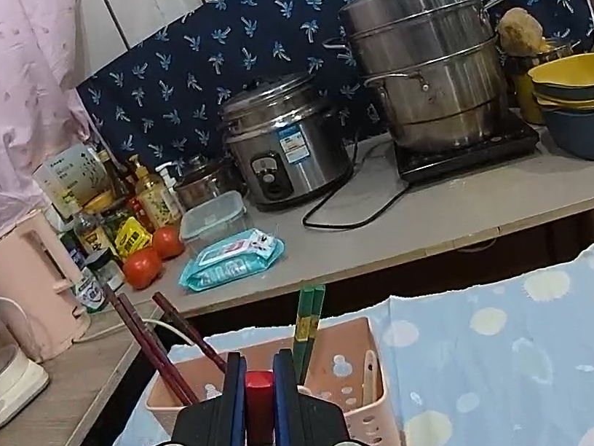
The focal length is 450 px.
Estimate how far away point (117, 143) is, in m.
1.327
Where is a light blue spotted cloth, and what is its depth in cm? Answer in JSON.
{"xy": [563, 382], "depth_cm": 34.2}
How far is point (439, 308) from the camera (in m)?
0.521
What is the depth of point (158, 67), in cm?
116.7
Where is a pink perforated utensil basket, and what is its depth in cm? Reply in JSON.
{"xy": [341, 345], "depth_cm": 35.5}
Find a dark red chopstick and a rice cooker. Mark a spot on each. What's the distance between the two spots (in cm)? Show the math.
Dark red chopstick: at (143, 336), depth ≈ 37.4 cm
Rice cooker: at (284, 141), depth ≈ 89.9 cm
Difference in the image plane ≈ 33.4 cm
Depth difference = 89.9 − 37.4 = 52.5 cm
Total distance = √(difference in the image plane² + depth difference²) = √(33.4² + 52.5²) = 62.2 cm
